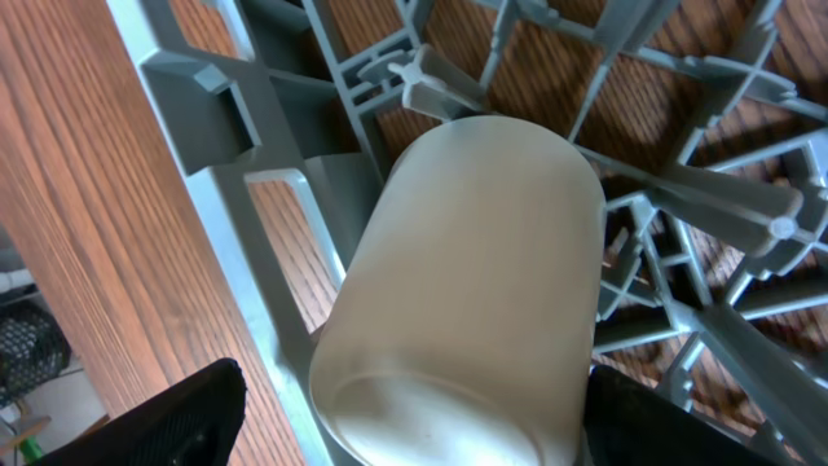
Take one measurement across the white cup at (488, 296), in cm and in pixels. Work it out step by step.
Physical span ≈ 5.9 cm
Edge pixels: (345, 279), (594, 309)
Span in the image = sqrt((594 - 345)^2 + (309 - 279)^2) = 251 px
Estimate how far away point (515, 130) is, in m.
0.111
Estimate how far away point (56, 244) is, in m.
0.273
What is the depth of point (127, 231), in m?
0.251
